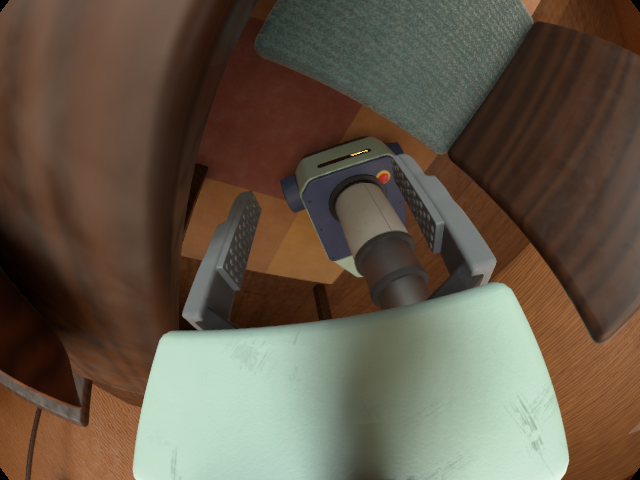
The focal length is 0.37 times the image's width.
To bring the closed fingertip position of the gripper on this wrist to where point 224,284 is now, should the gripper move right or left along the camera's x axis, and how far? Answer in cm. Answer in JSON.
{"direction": "left", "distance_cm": 4.1}

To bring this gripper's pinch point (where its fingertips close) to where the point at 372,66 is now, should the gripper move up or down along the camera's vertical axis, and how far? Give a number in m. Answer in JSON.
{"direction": "up", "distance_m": 0.242}

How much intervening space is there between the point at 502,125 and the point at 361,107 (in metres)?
0.53

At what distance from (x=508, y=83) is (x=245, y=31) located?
0.69 metres

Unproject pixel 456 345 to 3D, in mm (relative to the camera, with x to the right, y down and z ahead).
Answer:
(23, 18, 32)

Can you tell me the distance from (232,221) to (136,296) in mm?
67

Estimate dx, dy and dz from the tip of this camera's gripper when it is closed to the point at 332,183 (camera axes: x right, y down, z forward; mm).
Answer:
(35, -135, 553)

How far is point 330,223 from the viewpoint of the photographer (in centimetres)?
79.6

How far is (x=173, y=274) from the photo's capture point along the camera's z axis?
114mm

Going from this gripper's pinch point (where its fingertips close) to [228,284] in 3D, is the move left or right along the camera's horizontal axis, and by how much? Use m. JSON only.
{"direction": "left", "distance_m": 0.041}

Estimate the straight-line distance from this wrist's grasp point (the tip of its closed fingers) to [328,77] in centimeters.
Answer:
28.1

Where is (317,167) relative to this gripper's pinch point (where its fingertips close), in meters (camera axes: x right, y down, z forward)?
(-0.009, -0.190, 0.572)

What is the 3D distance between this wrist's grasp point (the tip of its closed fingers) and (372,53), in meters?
0.31

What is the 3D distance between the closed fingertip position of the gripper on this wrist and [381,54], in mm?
315

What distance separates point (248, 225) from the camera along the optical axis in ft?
0.39

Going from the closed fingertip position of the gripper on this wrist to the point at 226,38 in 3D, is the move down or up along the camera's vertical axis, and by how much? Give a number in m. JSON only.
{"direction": "up", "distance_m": 0.028}

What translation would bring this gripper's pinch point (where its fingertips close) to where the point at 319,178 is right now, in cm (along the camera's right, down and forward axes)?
(-0.3, -14.5, 53.7)

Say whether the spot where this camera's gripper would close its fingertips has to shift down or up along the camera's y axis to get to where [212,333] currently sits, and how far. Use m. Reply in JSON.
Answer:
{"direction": "down", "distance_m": 0.053}

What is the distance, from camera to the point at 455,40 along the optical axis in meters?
0.26

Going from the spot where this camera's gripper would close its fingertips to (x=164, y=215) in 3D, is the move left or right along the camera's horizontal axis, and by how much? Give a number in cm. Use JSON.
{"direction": "left", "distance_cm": 5.8}
